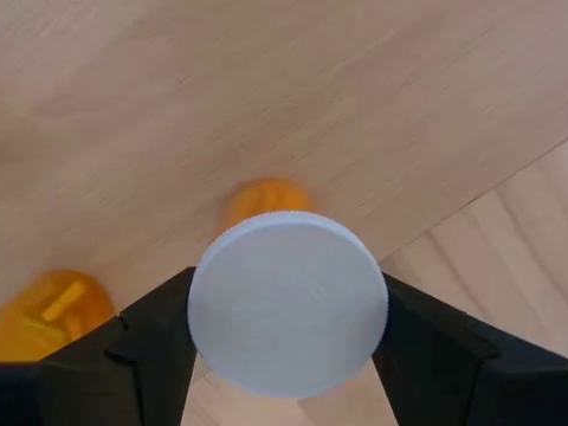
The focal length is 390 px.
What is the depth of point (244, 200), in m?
0.147
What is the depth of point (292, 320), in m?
0.085
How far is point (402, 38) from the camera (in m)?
0.132
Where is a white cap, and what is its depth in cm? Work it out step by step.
Position in the image: (289, 296)
Edge pixels: (188, 304), (387, 304)
Apparent span = 387 - 188 = 199 px
True span ≈ 4.4 cm
Depth = focal length × true span / apparent span = 390 × 4.4 / 199 = 8.6 cm
